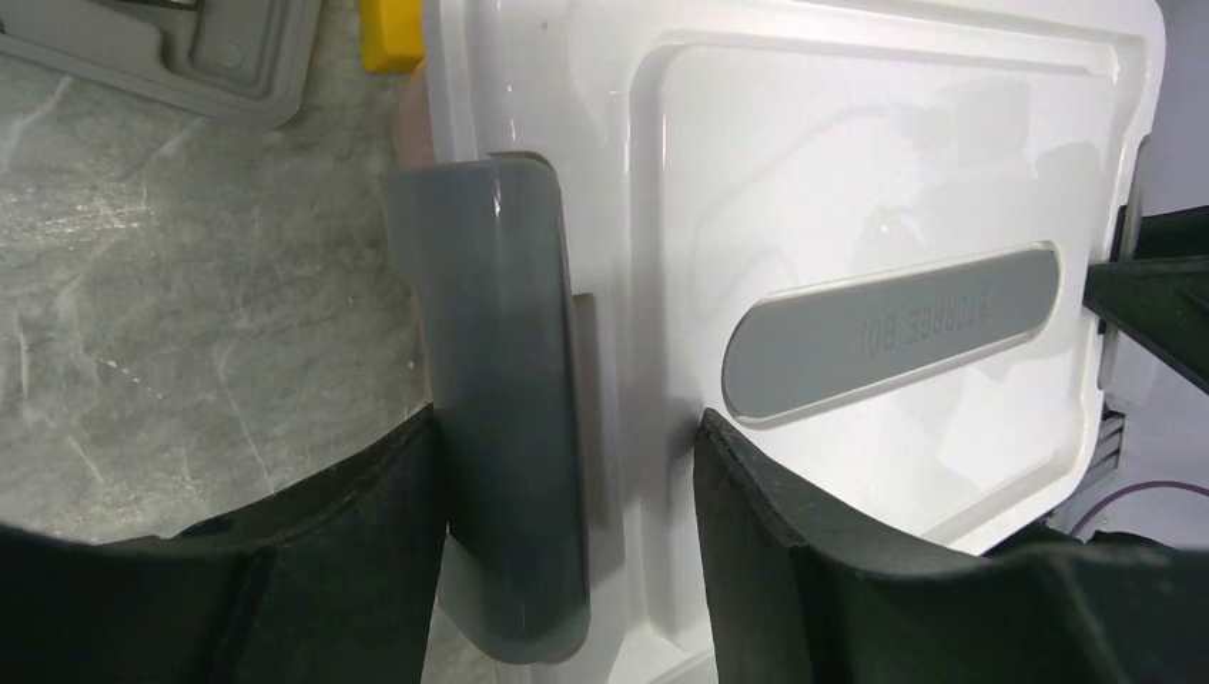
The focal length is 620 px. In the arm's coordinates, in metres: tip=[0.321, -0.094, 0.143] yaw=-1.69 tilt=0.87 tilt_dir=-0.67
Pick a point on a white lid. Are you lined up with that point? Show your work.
White lid: at (794, 148)
Where the gripper would land if it went straight down: (577, 418)
Gap right in the image ≈ 0.047 m
Gap up in the image ≈ 0.065 m
Image right, in the arm's axes = (cos(yaw), sin(yaw)) = (cos(-1.69), sin(-1.69)) = (-0.119, -0.993)
Image up, in the arm's axes = (-sin(yaw), cos(yaw)) = (0.993, -0.119)
Move = gap right × image right + gap up × image up = 0.047 × (-0.119, -0.993) + 0.065 × (0.993, -0.119) = (0.059, -0.054) m
New position = tip + move = (0.321, -0.094) + (0.059, -0.054) = (0.380, -0.148) m
Distance to move = √(0.059² + (-0.054)²) = 0.080 m
Lined up (within 0.02 m)? 0.080 ≥ 0.02, so no
